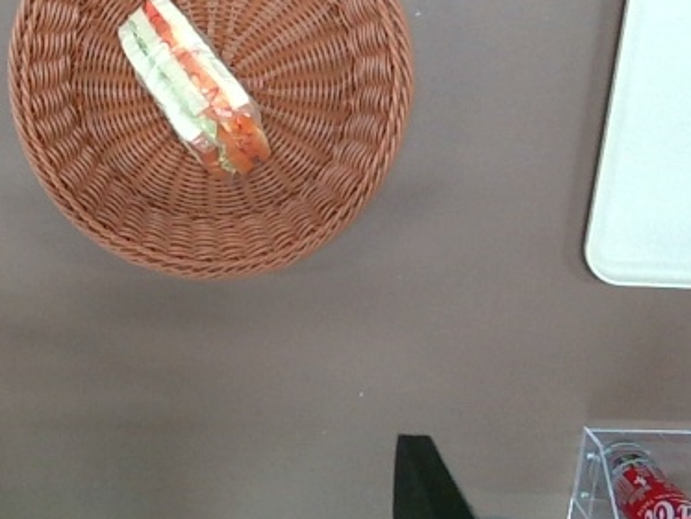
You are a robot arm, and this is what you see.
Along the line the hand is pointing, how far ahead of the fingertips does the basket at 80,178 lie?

Approx. 40.4 cm.

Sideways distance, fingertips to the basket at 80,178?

Estimate: 11.1 cm left.

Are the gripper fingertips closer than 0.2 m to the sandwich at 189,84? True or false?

false

